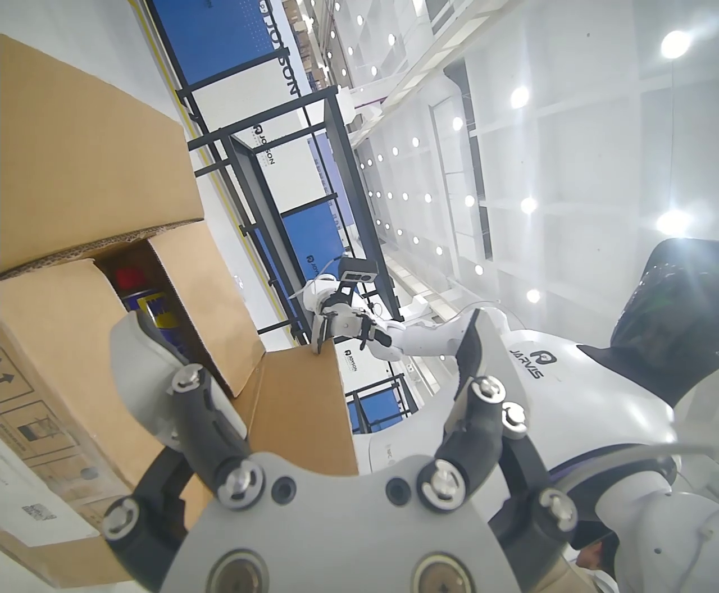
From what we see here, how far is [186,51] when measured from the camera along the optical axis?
2381 mm

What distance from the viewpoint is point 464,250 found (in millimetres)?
5494

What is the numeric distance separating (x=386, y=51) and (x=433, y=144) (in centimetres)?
184.0

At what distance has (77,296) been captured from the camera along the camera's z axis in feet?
0.552

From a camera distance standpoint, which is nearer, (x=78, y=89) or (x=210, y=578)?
(x=210, y=578)

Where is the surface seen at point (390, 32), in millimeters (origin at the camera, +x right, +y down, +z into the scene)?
(800, -4638, 4366)

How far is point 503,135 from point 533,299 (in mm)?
2808

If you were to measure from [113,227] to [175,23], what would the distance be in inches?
141.45

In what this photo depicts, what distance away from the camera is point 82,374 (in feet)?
0.487

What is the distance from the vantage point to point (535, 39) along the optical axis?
10.664 ft

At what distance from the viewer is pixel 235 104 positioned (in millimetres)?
2610

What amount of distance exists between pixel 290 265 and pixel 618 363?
3.450ft

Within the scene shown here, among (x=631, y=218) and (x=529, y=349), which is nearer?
(x=529, y=349)

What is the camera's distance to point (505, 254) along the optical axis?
486.7 cm

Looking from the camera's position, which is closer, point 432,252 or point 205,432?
point 205,432

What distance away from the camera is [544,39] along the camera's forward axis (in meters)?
3.185

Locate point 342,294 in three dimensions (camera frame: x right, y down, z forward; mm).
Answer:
(-3, -13, 528)

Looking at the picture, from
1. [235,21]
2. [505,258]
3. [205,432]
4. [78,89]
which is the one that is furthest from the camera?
[505,258]

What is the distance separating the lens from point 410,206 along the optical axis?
6.190 meters

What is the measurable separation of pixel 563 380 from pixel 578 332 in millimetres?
5293

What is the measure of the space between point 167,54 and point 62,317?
367.1 centimetres

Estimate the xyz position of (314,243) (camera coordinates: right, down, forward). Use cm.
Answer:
(-36.1, -70.3, 327.9)

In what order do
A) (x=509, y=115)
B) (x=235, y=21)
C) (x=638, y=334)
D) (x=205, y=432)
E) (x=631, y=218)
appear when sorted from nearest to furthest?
(x=205, y=432) < (x=638, y=334) < (x=235, y=21) < (x=631, y=218) < (x=509, y=115)
